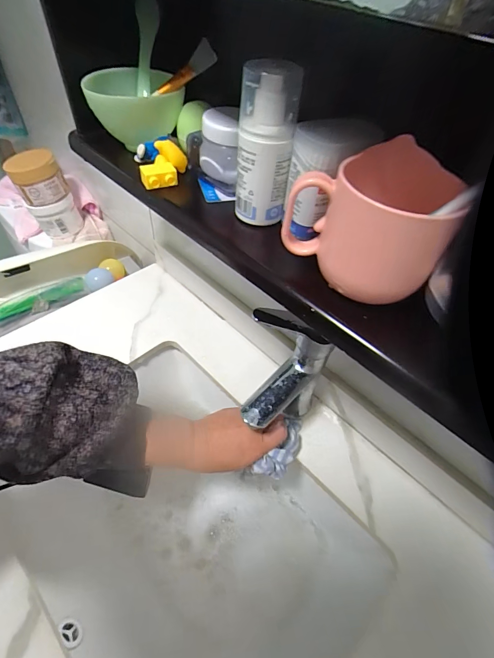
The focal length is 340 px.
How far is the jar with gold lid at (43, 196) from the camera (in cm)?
73.5
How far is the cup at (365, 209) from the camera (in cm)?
23.6
